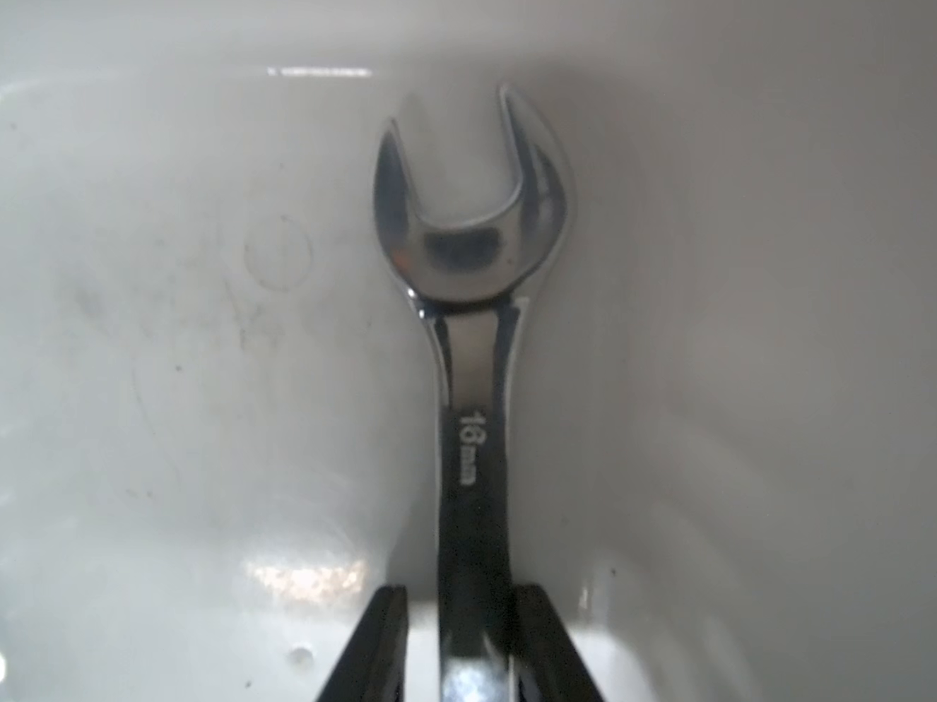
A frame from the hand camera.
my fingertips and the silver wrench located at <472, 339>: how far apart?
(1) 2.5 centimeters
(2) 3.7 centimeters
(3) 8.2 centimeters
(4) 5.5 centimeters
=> 4
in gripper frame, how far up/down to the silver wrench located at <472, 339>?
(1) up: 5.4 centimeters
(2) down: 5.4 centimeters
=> 1
